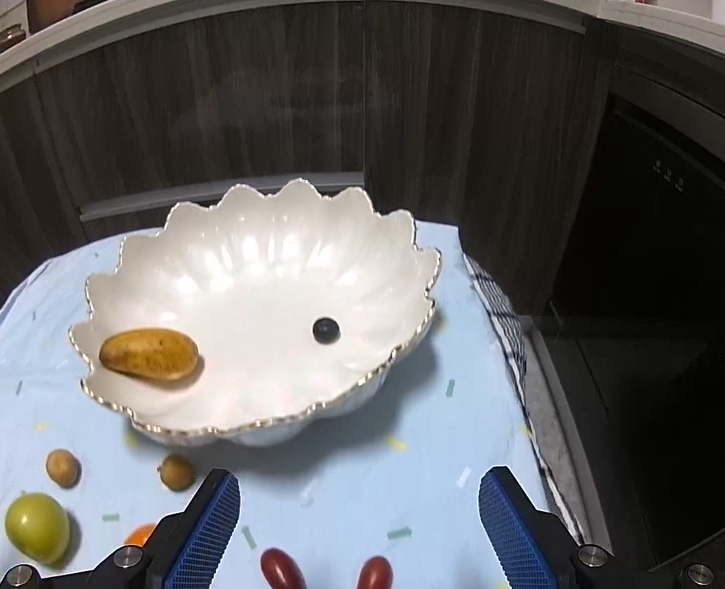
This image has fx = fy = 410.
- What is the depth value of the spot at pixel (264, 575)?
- around 18.0 centimeters
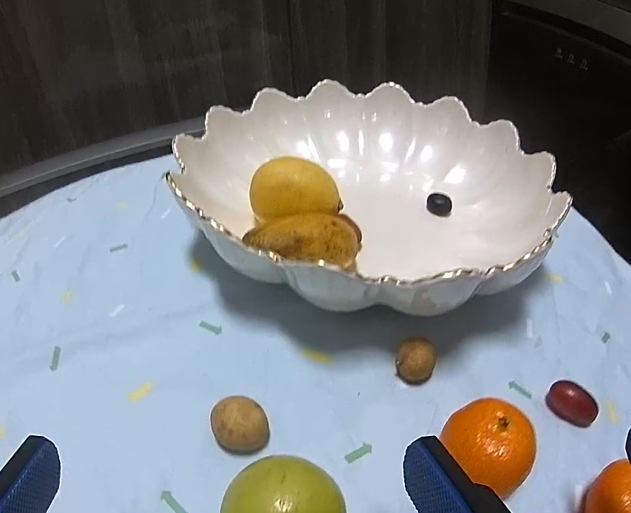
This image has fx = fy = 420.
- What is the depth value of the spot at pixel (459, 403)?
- around 20.7 centimeters
